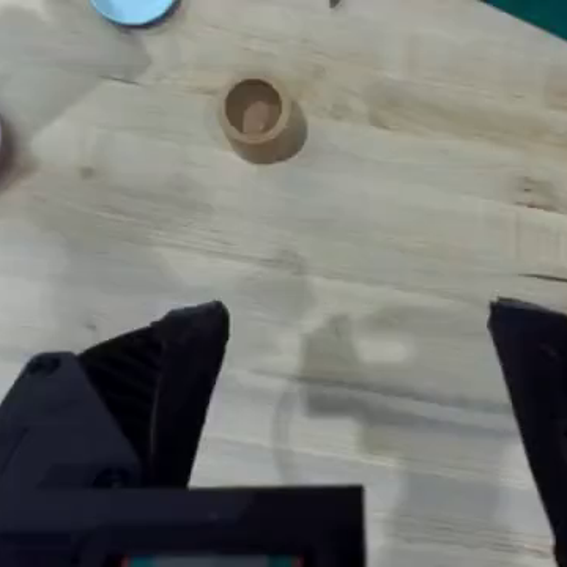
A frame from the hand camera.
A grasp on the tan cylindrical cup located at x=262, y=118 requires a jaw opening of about 0.06 metres.
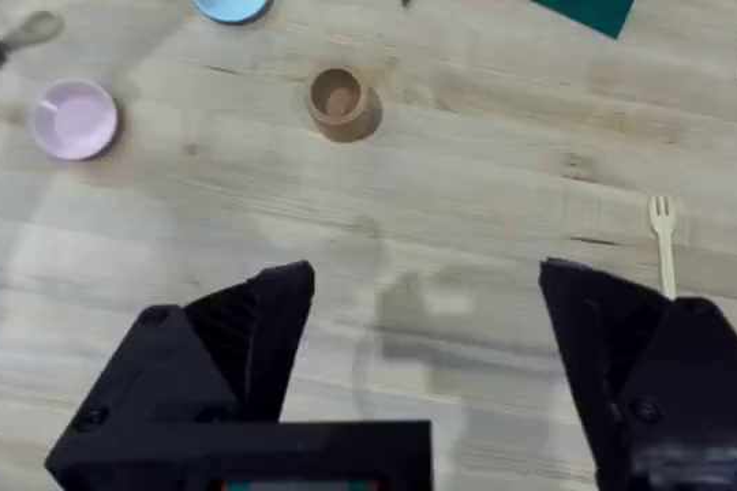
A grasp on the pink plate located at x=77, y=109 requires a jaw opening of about 0.08 metres.
